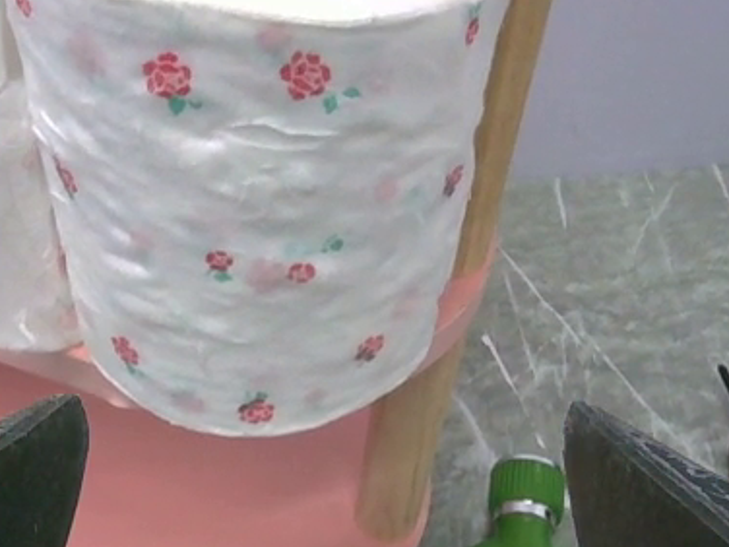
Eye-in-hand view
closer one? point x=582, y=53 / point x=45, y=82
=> point x=45, y=82
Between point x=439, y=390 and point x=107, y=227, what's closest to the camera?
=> point x=107, y=227
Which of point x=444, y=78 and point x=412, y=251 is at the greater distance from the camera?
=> point x=412, y=251
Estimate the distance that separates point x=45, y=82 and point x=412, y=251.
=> 3.4 in
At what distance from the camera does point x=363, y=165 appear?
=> 6.7 in
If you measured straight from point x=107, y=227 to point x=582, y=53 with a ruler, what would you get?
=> 20.0 in
